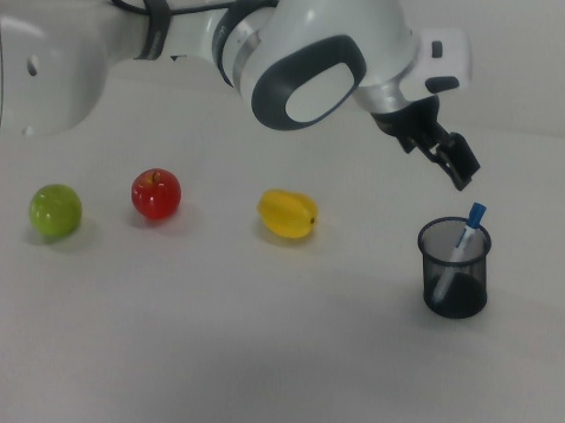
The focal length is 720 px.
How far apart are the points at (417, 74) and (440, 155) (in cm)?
14.2
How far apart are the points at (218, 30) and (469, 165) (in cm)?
31.4
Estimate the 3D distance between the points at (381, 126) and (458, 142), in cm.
8.3
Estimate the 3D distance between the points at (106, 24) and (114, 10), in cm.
3.5
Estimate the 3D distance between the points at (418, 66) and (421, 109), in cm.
6.4
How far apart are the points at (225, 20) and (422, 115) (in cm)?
22.8
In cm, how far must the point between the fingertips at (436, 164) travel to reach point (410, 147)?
4.3
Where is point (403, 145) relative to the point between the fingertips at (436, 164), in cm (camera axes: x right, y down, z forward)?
-3.8, -2.3, 1.7
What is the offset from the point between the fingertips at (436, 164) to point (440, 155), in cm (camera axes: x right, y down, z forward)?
-1.1, -1.2, -7.5
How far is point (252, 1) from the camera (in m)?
0.70
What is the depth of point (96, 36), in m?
0.56
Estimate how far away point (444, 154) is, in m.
0.76
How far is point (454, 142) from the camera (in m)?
0.76
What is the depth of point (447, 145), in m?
0.76
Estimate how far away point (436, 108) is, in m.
0.77
